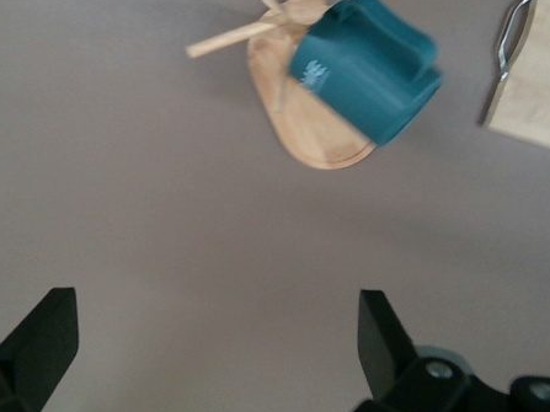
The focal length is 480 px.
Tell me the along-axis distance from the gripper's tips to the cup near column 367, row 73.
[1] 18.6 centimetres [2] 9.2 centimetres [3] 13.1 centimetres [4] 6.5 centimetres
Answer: [1] 18.6 centimetres
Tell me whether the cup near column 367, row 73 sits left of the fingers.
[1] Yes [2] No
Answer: [2] No
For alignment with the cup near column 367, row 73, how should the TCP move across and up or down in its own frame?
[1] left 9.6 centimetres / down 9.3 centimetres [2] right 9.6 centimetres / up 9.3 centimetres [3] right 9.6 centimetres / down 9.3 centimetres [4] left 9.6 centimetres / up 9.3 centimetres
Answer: [2] right 9.6 centimetres / up 9.3 centimetres
